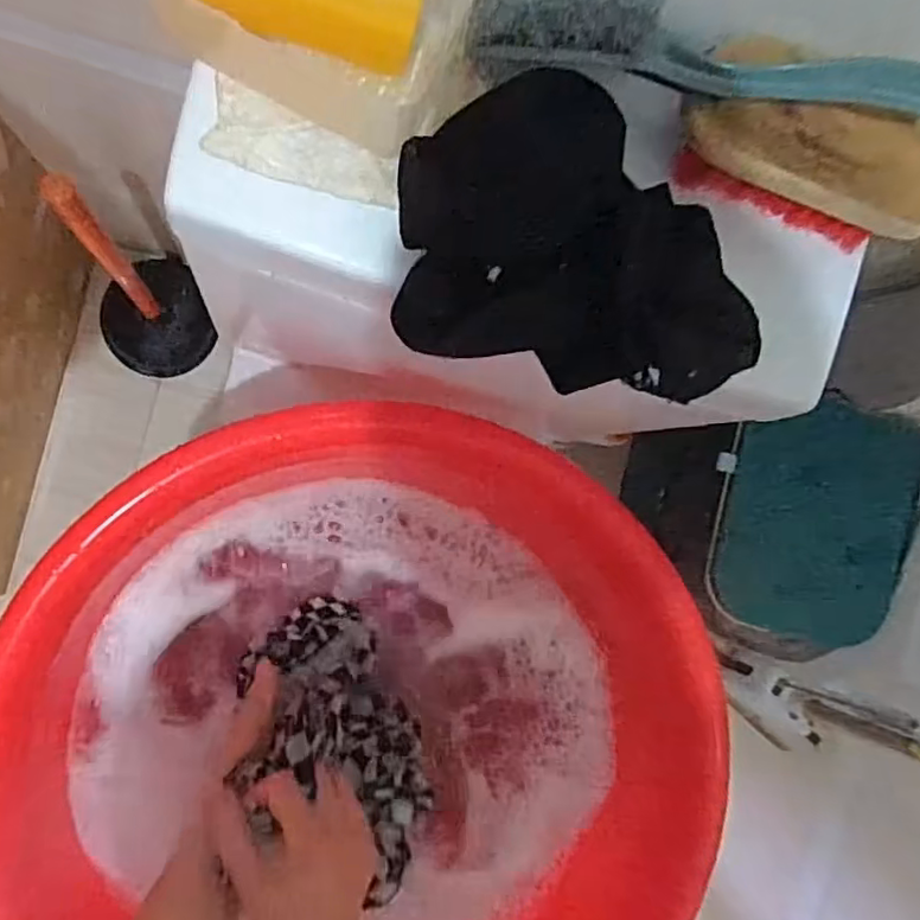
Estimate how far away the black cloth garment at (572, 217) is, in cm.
32.5
